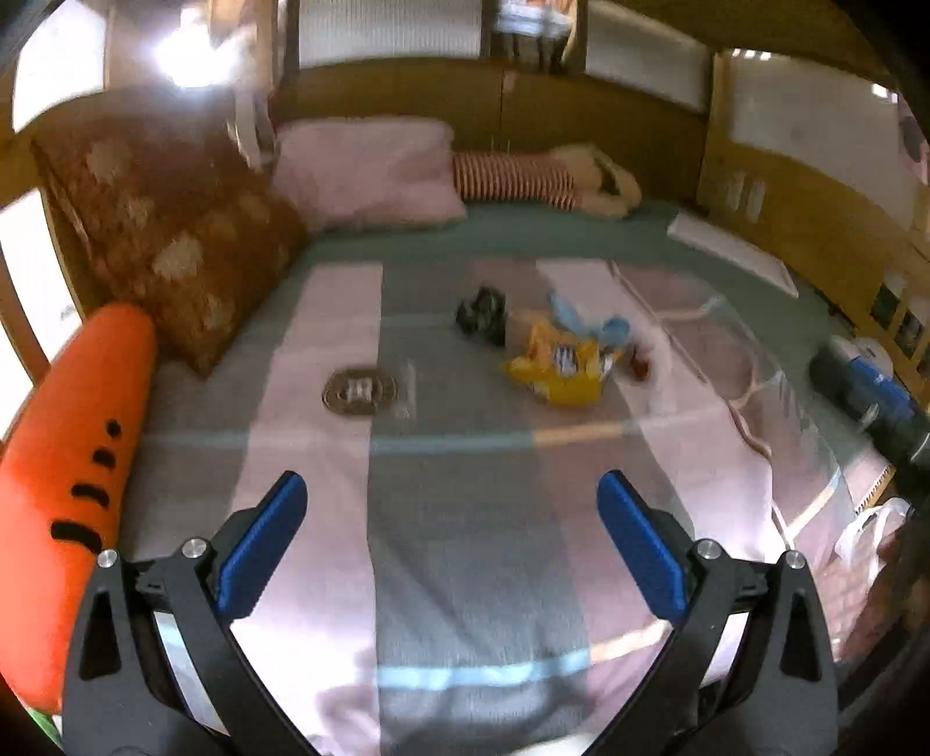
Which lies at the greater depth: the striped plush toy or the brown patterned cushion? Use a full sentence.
Between the striped plush toy and the brown patterned cushion, the one lying at greater depth is the striped plush toy.
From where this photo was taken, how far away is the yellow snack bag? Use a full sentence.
Relative to the camera, the yellow snack bag sits at a depth of 356 mm.
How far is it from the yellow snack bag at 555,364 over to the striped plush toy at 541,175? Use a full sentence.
A string stretched from the yellow snack bag to the striped plush toy would measure 841 mm.
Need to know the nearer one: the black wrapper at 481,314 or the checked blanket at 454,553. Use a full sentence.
Between the checked blanket and the black wrapper at 481,314, the nearer to the camera turns out to be the checked blanket.
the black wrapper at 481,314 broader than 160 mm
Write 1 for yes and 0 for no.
0
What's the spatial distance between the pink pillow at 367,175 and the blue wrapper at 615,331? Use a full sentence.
The Euclidean distance from the pink pillow to the blue wrapper at 615,331 measures 680 mm.
